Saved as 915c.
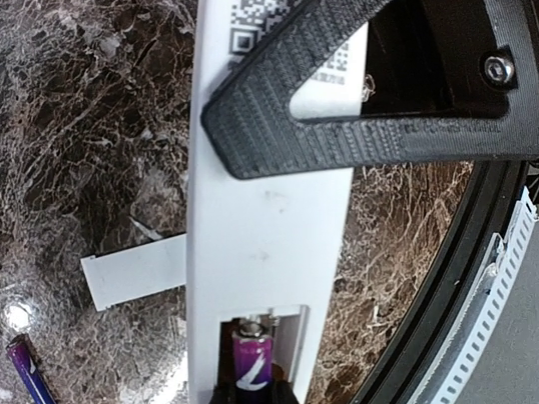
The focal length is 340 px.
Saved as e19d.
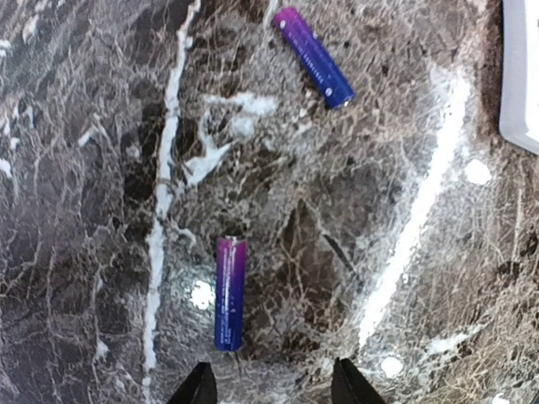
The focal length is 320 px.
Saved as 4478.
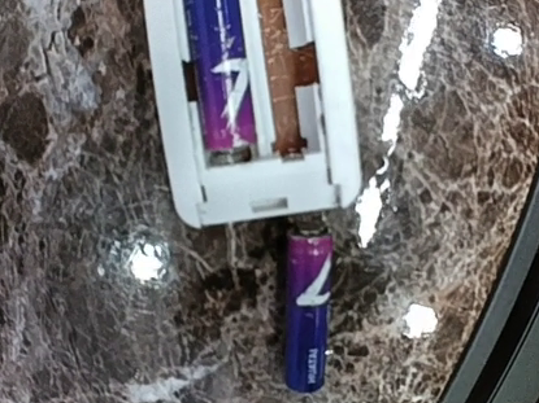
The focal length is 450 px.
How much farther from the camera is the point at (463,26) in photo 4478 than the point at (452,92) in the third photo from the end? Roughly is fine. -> 20 millimeters
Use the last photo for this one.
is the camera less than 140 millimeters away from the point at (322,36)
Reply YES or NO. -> YES
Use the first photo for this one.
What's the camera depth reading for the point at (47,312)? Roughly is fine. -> 137 millimeters
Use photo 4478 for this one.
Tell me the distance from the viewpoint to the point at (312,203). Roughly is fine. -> 84 millimeters
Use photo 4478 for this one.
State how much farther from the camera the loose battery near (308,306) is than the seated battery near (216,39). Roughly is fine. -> 24 millimeters
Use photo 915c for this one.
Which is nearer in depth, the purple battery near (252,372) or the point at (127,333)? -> the purple battery near (252,372)
